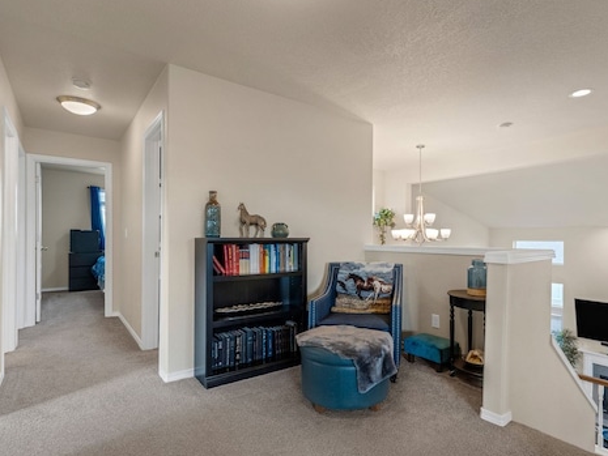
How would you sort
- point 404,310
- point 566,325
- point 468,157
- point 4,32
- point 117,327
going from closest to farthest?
point 4,32
point 404,310
point 117,327
point 468,157
point 566,325

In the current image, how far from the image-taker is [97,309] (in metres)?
5.60

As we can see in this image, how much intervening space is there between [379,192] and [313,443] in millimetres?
5431

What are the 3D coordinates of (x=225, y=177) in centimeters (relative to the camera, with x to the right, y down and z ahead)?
(-66, -43, 311)

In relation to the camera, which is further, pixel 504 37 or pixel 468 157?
pixel 468 157

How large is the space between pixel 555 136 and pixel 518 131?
2.09 feet

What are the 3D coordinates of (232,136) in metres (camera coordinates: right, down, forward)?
(-0.61, -0.79, 3.15)

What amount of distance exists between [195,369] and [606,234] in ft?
23.6

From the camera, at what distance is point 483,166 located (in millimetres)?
5325

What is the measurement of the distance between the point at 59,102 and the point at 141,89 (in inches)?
41.6

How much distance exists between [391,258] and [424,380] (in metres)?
1.40

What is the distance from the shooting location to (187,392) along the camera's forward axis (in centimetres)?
261

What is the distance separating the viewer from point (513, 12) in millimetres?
2040

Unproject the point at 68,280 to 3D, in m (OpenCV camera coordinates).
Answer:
(-4.61, 1.05, 7.36)

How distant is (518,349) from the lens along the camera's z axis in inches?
84.4

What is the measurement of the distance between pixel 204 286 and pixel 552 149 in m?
4.74

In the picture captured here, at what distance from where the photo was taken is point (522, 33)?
2.24m

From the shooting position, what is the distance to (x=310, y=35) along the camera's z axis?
95.1 inches

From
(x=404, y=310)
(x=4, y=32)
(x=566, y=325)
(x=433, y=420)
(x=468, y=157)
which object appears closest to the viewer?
(x=433, y=420)

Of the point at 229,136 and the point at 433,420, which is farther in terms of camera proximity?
the point at 229,136

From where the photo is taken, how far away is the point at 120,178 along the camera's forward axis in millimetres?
5104

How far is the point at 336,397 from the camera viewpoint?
2191mm

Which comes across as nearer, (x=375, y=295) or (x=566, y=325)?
(x=375, y=295)
